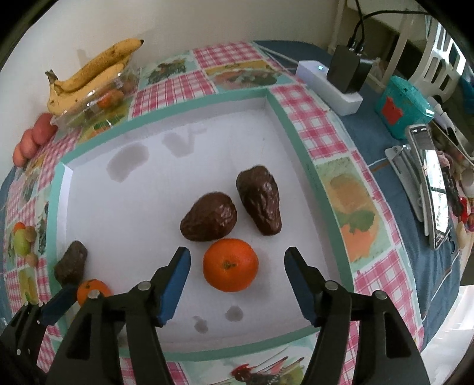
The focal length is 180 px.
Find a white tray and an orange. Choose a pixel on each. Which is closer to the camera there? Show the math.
White tray: at (126, 217), depth ~ 16.0 cm
Orange: at (229, 262), depth ~ 11.3 cm
Depths: 11.3 < 16.0
Closer: orange
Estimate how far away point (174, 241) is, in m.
0.15
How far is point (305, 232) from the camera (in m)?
0.15
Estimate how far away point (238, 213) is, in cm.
15.8
